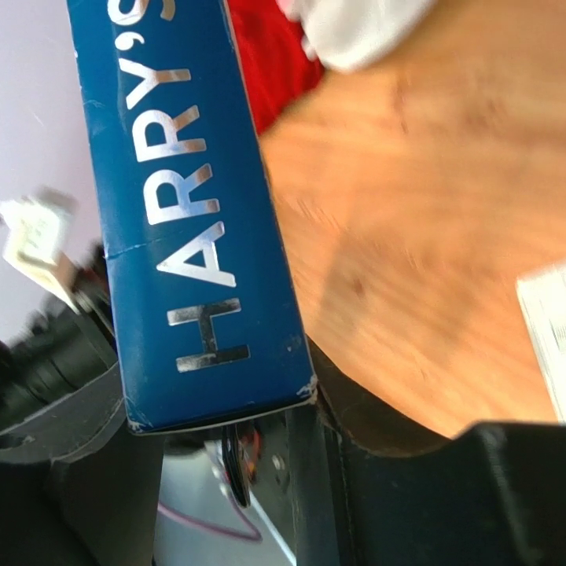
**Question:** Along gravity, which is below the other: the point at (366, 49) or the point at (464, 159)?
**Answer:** The point at (464, 159)

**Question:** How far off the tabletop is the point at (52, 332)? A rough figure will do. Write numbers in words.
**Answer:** Twenty-six centimetres

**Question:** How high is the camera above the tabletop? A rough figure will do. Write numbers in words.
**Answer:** Thirty-two centimetres

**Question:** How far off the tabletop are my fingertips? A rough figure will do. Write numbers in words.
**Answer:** Twenty-five centimetres

